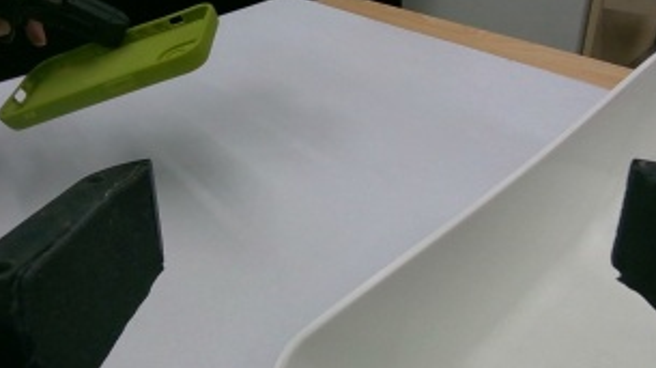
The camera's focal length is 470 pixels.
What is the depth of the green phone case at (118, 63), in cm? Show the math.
Physical size ~ 15.7 cm
Edges: (5, 103), (216, 30)
Size in the image = sqrt((216 - 5)**2 + (103 - 30)**2) = 223 px
Depth = focal length * physical size / size in the image = 470 * 15.7 / 223 = 33.1 cm
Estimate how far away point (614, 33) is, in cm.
151.1
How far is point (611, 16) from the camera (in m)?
1.409
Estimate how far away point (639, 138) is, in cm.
27.0
